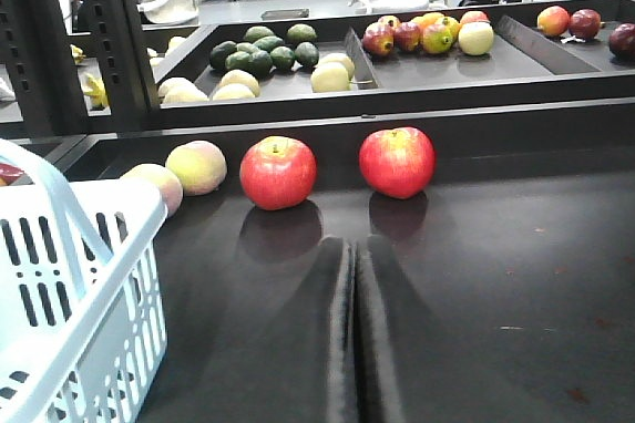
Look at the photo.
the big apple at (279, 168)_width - 10 centimetres
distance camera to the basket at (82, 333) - 31 centimetres
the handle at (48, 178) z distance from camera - 30 centimetres
